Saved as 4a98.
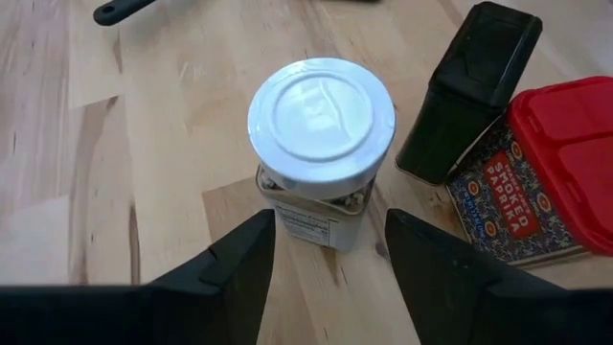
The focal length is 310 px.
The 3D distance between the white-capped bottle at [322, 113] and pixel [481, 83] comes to 3 inches.
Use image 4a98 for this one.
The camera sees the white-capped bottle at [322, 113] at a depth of 4 inches.
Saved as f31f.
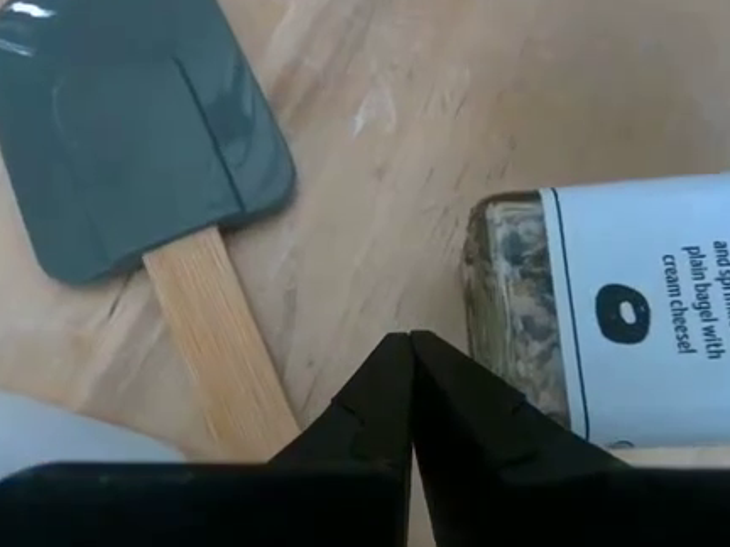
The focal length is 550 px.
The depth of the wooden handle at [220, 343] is 5 inches.
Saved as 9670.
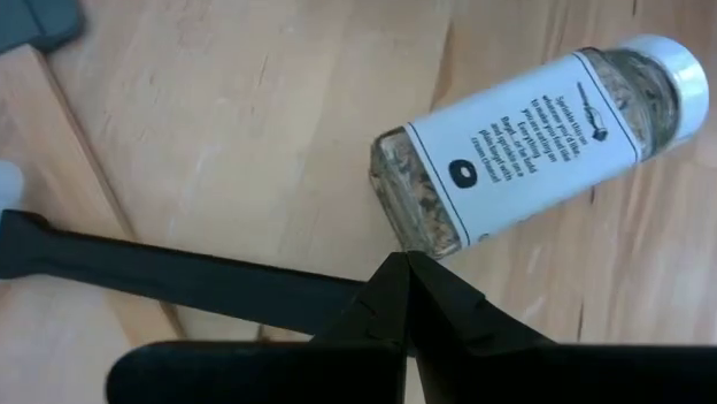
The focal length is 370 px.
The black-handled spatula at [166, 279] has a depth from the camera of 5 inches.
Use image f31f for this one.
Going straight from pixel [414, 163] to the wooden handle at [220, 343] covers 3 inches.
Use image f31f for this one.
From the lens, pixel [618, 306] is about 4 inches away.
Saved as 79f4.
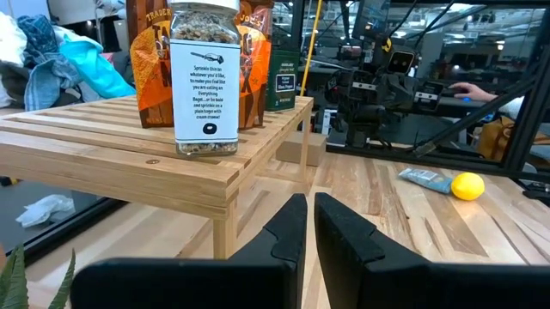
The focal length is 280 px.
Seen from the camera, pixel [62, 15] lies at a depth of 152 inches.
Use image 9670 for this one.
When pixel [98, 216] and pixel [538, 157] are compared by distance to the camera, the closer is pixel [538, 157].
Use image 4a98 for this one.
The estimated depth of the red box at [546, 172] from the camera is 4 inches.
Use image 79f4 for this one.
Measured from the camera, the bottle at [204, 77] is 7 inches away.
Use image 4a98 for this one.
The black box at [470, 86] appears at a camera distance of 5 inches.
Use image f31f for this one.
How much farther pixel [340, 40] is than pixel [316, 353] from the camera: 1 inch.
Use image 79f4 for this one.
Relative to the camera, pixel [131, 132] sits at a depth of 10 inches.
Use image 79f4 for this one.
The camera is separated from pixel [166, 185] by 7 inches.
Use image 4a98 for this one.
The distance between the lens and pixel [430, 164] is 7 inches.
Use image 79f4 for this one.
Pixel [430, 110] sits 22 inches from the camera.
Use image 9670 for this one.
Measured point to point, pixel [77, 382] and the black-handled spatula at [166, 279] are 2 inches apart.
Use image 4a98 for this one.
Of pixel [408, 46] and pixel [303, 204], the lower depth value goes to pixel [303, 204].
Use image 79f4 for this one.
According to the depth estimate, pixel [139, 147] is 8 inches from the camera.
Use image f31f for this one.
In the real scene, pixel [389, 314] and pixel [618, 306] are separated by 2 inches, point to point.
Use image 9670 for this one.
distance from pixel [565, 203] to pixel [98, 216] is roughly 8 inches
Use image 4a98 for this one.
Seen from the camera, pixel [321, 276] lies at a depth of 7 inches.
